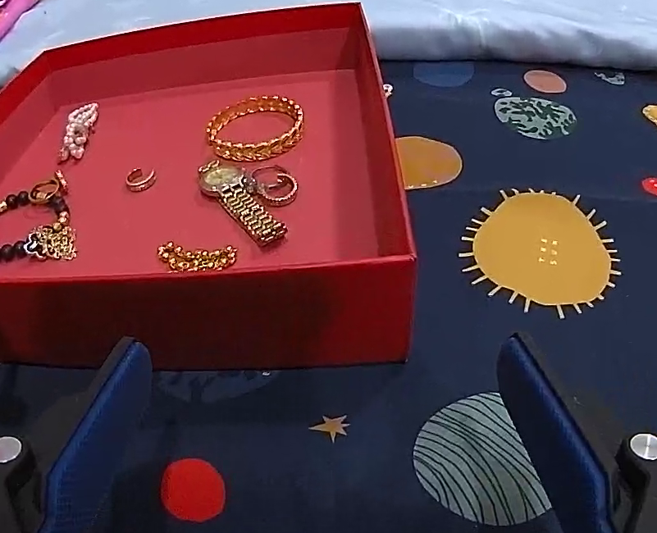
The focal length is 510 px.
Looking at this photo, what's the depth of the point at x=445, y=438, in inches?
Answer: 5.8in.
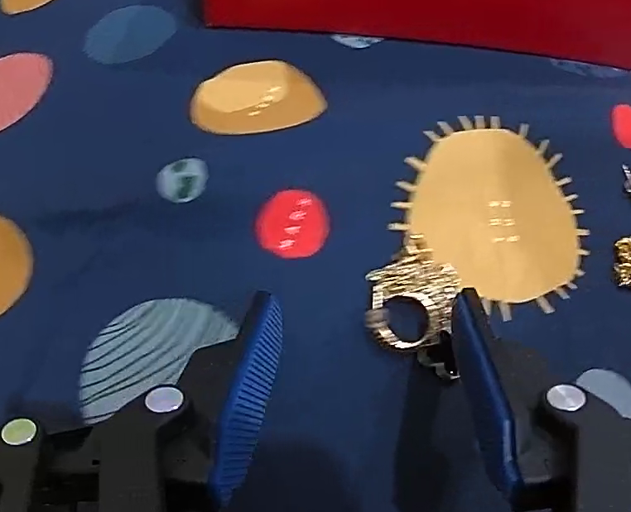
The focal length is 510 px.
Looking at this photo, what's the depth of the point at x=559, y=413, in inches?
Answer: 2.9in.
